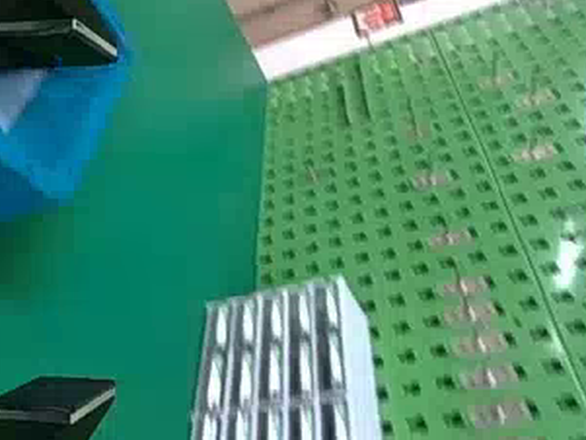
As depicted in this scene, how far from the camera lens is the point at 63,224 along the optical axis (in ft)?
1.486

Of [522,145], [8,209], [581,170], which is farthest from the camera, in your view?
[522,145]

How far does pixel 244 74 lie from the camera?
1113 mm

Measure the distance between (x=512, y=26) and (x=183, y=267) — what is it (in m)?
1.000

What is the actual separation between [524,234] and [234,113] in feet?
2.145

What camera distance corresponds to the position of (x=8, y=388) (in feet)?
1.179

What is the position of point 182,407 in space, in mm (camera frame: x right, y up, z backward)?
(-142, -243, -550)

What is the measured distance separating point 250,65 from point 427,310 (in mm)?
847

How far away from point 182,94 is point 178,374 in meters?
0.474

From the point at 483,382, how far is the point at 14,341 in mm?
567

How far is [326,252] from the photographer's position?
83.0 cm

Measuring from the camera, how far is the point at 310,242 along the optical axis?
861 mm

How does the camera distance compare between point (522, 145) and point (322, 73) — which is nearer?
point (522, 145)

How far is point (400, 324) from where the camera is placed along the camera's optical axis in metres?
0.683

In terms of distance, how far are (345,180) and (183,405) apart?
56.2 centimetres

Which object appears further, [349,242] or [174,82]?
[349,242]

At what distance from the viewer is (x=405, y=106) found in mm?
1001

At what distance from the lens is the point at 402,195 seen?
33.15 inches

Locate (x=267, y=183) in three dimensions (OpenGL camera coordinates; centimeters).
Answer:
(-5.8, 8.7, -102.0)

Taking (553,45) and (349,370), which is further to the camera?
(553,45)

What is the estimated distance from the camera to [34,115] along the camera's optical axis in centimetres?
40.6

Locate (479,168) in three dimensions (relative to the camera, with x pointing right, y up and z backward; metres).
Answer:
(0.373, 0.103, -0.812)

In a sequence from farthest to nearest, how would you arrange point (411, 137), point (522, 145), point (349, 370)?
point (411, 137)
point (522, 145)
point (349, 370)
